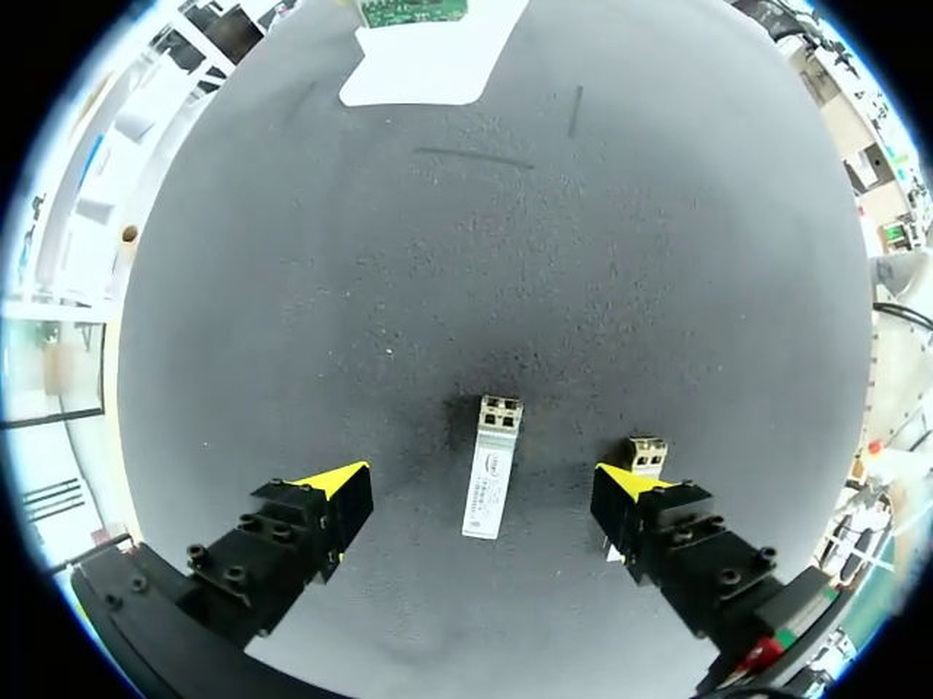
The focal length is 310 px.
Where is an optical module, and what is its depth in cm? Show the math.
Position in the image: (490, 466)
Edges: (473, 465), (511, 471)
Size in the image = √((511 − 473)² + (471 − 465)²) = 38 px
Actual size ≈ 1.4 cm
Distance from the camera = focal length × actual size ÷ size in the image = 310 × 1.4 ÷ 38 = 11.4 cm
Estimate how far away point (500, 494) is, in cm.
10.6
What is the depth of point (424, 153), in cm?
11.4
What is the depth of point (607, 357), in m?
0.111
